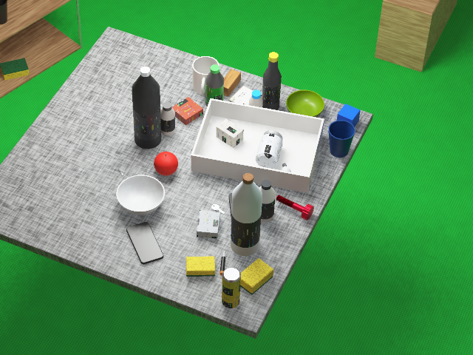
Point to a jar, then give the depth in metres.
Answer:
(269, 149), 4.007 metres

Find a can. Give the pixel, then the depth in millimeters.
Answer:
(230, 288), 3610 millimeters

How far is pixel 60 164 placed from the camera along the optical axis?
4044 mm

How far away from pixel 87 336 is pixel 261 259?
2.928 feet

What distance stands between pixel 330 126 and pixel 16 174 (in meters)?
1.01

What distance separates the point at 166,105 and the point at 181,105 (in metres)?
0.13

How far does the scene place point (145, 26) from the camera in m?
5.47

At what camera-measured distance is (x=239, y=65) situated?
5.32 metres

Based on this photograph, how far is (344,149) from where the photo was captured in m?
4.06

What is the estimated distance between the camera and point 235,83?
14.038 ft

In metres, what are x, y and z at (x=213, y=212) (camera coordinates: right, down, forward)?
(-0.069, 0.108, 3.892)

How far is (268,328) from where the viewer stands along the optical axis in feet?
14.58

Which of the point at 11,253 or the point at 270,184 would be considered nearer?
the point at 270,184

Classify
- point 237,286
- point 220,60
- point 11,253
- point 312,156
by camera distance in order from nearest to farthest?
point 237,286 → point 312,156 → point 11,253 → point 220,60

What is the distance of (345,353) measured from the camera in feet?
14.38

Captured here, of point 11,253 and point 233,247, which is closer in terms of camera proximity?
point 233,247

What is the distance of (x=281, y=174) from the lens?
395.3cm

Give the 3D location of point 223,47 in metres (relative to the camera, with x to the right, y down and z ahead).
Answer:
(-0.055, -0.553, 5.392)

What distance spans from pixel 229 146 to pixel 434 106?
1.38 meters
